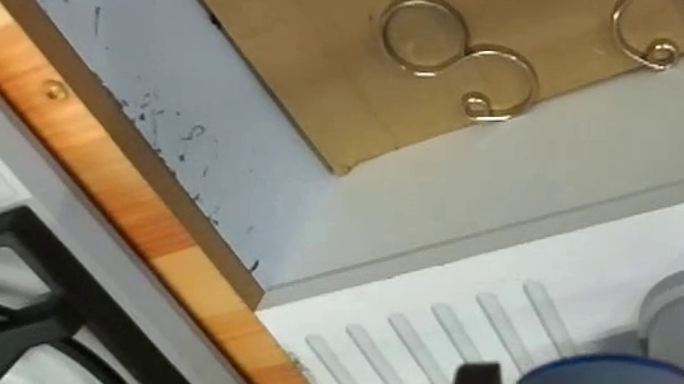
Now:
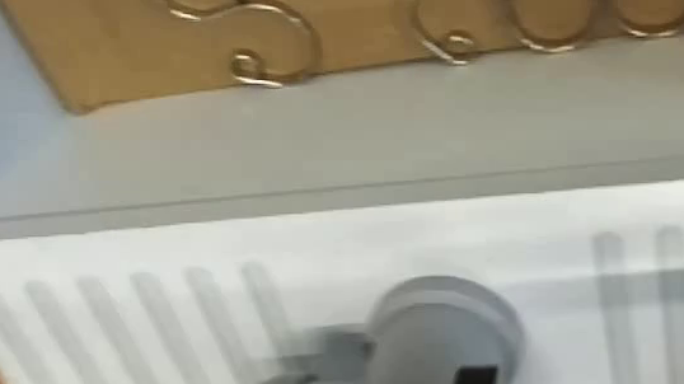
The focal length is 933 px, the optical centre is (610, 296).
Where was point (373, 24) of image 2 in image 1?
[583, 49]
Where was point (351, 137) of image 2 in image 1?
[589, 156]
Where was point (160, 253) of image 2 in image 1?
[453, 286]
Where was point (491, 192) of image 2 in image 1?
out of view
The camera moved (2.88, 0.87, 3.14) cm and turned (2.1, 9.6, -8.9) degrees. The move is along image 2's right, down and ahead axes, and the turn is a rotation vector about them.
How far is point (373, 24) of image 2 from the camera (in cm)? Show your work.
Match in image 1: (583, 49)
Lens distortion: small
Without the rotation = (583, 49) rotated by (-2.1, -9.6, 8.9) degrees = (462, 68)
Disparity in x = 462 - 373 = 89 px
Pixels from centre = 462 - 610 = -148 px
Depth = (focal length * move right - pixels from centre * move ahead) / disparity = (933 * 2.88 - (-148) * 3.14) / 89 = (2687.04 - (-464.72)) / 89 = 3151.76 / 89 = 35.4 cm
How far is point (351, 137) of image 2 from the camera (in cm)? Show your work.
Match in image 1: (589, 156)
Lens distortion: small
Without the rotation = (589, 156) rotated by (-2.1, -9.6, 8.9) degrees = (451, 175)
Disparity in x = 451 - 351 = 100 px
Pixels from centre = 451 - 610 = -159 px
Depth = (focal length * move right - pixels from centre * move ahead) / disparity = (933 * 2.88 - (-159) * 3.14) / 100 = (2687.04 - (-499.26)) / 100 = 3186.3 / 100 = 31.9 cm
